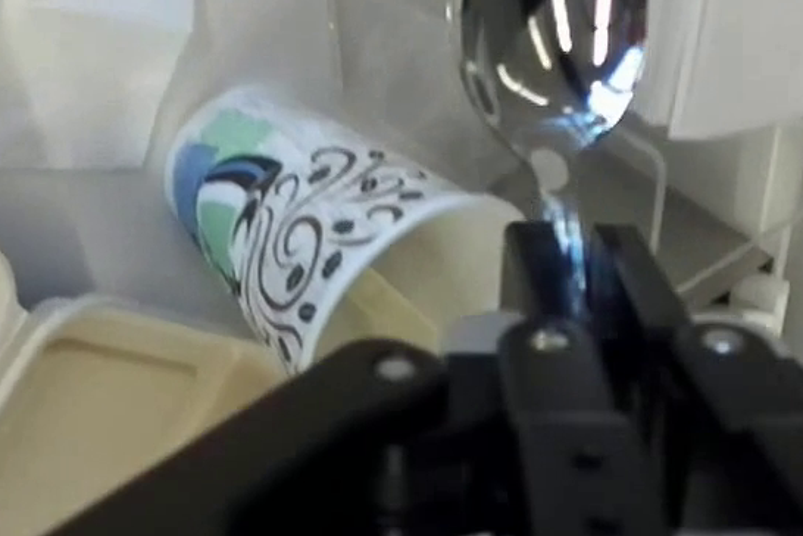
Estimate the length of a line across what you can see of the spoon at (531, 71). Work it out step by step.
Physical size ≈ 3.1 cm
Endpoints: (461, 71), (641, 71)
Size in the image = 641 - 461 = 180 px
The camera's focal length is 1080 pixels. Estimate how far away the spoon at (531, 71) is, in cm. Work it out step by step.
Depth = focal length · physical size / size in the image = 1080 · 3.1 / 180 = 18.6 cm
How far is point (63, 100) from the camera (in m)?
0.339
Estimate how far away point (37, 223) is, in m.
0.357
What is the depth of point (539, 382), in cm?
12.0
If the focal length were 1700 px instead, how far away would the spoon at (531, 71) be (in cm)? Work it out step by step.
Depth = focal length · physical size / size in the image = 1700 · 3.1 / 180 = 29.3 cm
